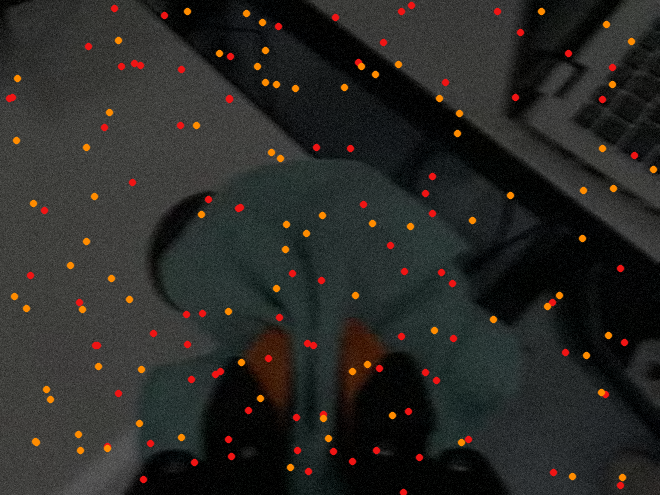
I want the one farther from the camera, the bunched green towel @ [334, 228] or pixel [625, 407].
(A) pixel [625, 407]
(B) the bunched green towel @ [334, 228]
A
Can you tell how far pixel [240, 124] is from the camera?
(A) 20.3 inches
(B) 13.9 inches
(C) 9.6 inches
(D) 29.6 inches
B
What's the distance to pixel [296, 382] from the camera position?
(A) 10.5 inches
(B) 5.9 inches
B
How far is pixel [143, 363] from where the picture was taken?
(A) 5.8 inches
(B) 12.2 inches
B
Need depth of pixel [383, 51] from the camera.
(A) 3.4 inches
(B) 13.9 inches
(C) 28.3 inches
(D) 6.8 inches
B
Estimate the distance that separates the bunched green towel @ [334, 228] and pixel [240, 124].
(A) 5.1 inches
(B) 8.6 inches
B
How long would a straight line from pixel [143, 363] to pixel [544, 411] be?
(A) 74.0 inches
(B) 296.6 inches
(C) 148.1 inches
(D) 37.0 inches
D
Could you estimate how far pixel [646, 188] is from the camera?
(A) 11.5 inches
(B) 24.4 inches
A
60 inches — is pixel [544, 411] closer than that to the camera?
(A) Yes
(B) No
A
